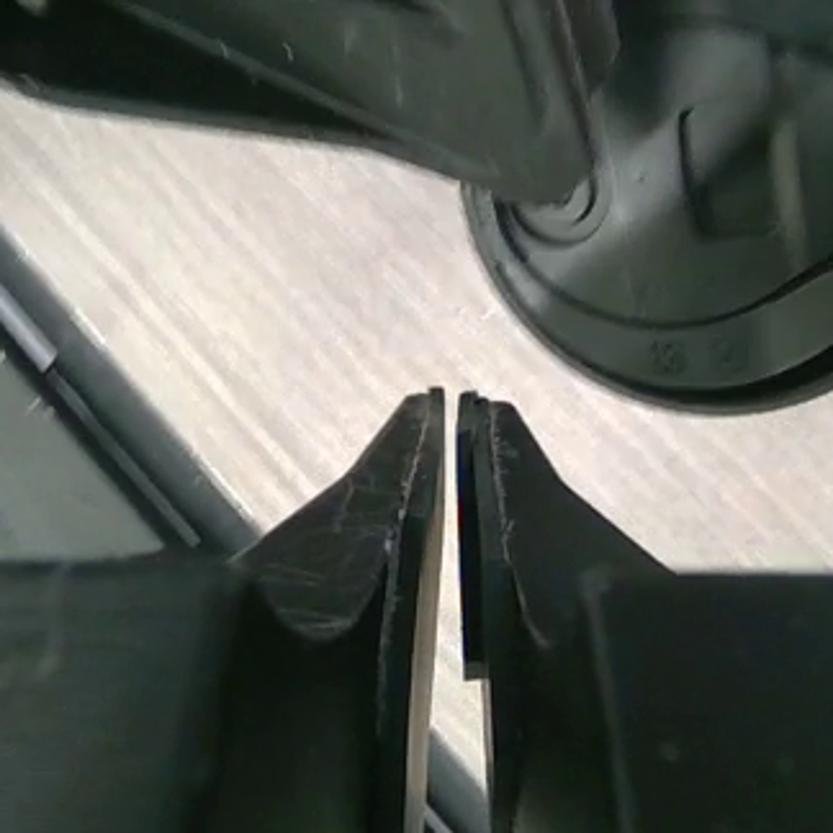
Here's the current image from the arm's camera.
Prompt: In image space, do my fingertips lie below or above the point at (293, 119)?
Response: below

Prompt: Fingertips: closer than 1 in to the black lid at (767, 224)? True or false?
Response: false

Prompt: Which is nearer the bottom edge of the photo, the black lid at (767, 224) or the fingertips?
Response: the fingertips

